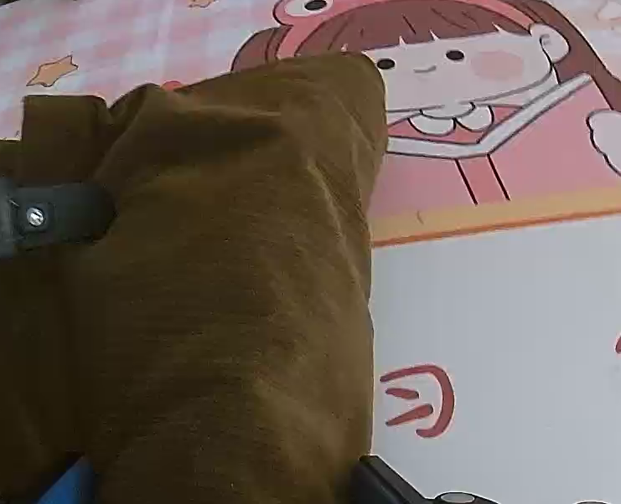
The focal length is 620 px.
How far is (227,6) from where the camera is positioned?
15.13 inches

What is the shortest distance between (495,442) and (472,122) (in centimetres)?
15.1

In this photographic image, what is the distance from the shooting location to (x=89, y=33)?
398mm

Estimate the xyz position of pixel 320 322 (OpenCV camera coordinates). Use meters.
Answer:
(0.002, 0.016, 0.140)

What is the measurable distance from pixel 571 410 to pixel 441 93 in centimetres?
16.7

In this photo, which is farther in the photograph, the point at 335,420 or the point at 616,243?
the point at 616,243

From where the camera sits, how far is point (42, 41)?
407 mm

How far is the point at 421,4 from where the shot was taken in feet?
1.157

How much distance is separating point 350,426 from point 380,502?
2.5 centimetres

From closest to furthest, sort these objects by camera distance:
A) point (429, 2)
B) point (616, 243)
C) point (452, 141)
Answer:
point (616, 243) → point (452, 141) → point (429, 2)

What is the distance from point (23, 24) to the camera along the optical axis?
0.437m

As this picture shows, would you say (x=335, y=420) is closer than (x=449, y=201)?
Yes

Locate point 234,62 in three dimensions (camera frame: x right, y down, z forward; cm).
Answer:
(-4.0, -10.6, 33.6)

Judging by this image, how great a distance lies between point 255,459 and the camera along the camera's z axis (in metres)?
0.115

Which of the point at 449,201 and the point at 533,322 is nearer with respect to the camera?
the point at 533,322

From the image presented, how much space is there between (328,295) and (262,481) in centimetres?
4.8

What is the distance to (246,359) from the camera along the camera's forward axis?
129 millimetres

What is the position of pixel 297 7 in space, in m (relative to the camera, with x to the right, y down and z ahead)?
(-0.004, -0.151, 0.368)

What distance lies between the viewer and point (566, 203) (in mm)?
238

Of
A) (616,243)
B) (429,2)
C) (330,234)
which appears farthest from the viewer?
(429,2)

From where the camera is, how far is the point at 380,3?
358 millimetres

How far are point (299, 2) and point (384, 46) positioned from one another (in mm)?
80

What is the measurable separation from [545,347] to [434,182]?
86mm
